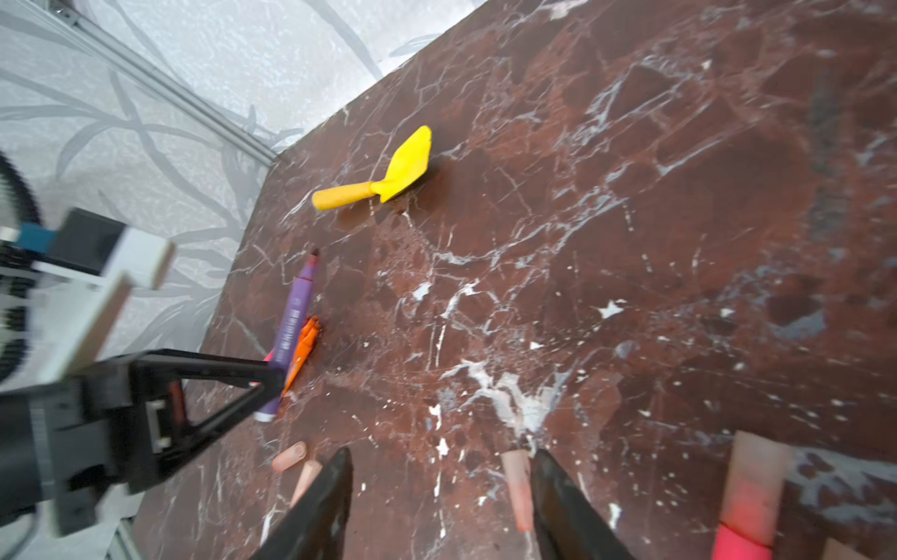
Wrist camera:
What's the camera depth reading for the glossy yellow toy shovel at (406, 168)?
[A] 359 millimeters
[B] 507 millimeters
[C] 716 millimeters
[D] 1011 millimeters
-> [A]
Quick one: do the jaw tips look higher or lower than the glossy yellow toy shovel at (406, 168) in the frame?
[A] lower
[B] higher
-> [A]
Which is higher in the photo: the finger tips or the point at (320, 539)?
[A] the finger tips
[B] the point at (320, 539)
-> [A]
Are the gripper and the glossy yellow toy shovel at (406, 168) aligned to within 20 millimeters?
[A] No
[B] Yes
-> [A]
